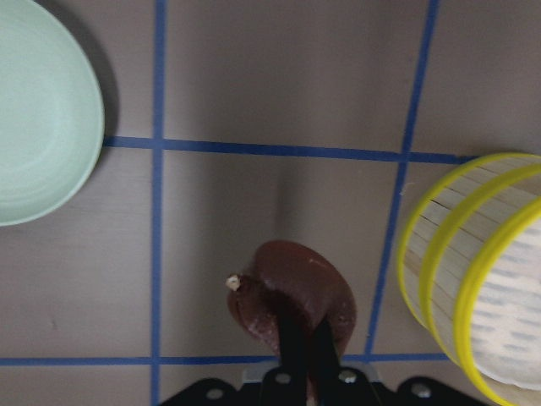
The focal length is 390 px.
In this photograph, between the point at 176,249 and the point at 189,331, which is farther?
the point at 189,331

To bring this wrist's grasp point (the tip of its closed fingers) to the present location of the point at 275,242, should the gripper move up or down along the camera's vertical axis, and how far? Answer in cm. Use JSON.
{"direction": "up", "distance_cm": 4.2}

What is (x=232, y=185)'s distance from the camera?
1.261 ft

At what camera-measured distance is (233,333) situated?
17.03 inches

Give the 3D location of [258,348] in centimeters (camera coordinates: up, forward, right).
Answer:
(-16.6, 44.1, -1.8)

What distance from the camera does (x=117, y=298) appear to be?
405mm

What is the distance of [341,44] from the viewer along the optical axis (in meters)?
0.357

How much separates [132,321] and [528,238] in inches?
15.33

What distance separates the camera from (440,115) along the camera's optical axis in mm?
386

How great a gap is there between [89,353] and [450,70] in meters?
0.471

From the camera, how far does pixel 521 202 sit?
0.301 metres

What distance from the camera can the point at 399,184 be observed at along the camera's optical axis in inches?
15.81

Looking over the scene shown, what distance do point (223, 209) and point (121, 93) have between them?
0.464 feet

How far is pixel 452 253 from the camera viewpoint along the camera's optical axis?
33.1 cm

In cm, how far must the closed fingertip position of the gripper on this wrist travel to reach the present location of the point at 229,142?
24.7

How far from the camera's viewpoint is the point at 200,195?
1.259 feet

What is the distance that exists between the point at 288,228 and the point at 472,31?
0.257 meters

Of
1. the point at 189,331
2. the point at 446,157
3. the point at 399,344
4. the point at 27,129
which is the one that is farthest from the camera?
the point at 399,344

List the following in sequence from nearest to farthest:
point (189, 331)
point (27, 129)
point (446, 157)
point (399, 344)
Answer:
point (27, 129), point (446, 157), point (189, 331), point (399, 344)

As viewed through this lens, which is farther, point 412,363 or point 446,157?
point 412,363

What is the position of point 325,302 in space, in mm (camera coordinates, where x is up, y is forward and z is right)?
(-37, 144, 19)

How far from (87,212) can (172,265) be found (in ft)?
0.315

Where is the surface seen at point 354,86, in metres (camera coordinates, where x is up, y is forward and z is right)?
(0.109, 0.369, 0.076)

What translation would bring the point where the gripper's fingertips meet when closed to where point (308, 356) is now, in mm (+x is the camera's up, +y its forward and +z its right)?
(3, -20, 0)

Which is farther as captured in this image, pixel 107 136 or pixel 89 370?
pixel 89 370

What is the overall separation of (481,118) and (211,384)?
1.266ft

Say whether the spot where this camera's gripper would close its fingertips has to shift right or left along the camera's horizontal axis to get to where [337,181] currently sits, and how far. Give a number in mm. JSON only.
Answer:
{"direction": "right", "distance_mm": 52}
